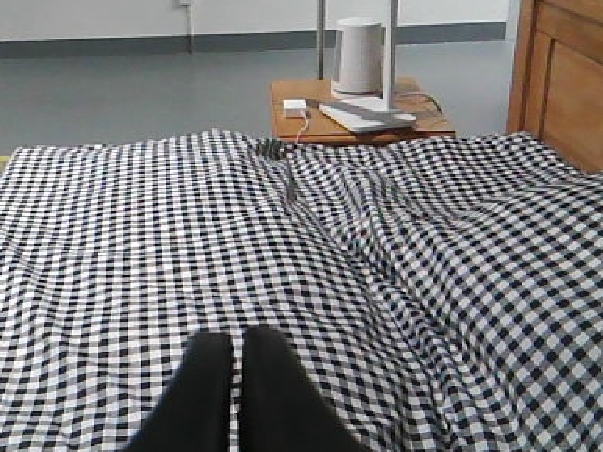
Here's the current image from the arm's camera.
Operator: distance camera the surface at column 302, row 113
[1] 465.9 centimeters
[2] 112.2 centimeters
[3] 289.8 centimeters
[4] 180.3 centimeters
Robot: 4
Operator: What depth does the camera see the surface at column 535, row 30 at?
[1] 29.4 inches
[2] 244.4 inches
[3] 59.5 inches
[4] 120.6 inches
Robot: 3
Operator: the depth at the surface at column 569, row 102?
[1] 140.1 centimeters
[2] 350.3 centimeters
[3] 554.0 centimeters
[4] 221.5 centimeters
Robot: 1
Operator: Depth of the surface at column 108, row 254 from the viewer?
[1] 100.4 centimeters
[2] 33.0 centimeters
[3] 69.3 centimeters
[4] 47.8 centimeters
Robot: 1
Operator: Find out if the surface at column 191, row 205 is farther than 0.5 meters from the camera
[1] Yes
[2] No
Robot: 1
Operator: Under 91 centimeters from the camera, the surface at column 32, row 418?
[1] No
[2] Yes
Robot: 2
